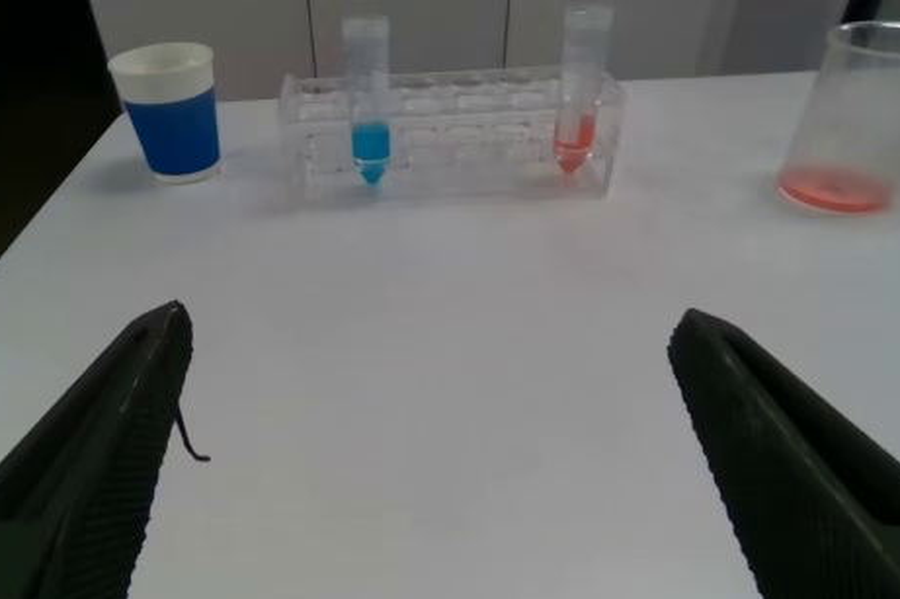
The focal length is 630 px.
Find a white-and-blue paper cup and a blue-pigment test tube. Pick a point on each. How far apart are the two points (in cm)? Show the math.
White-and-blue paper cup: at (163, 71), depth ≈ 45.0 cm
Blue-pigment test tube: at (368, 30), depth ≈ 41.4 cm
Difference in the image plane ≈ 14.7 cm
Depth difference = 45.0 - 41.4 = 3.6 cm
Total distance = √(difference in the image plane² + depth difference²) = √(14.7² + 3.6²) = 15.1 cm
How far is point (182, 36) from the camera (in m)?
1.194
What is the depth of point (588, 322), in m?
0.355
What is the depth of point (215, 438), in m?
0.303
